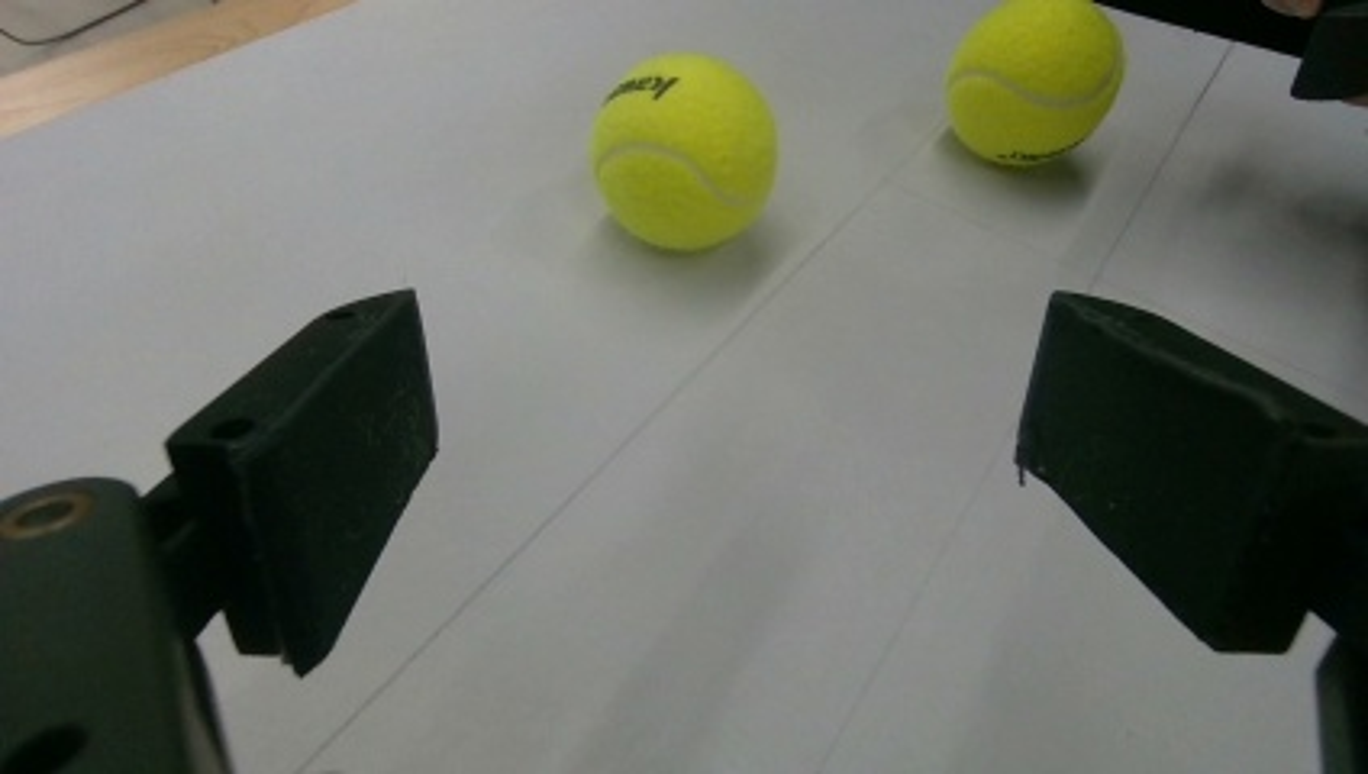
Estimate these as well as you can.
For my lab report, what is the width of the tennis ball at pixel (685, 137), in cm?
~6.2 cm.
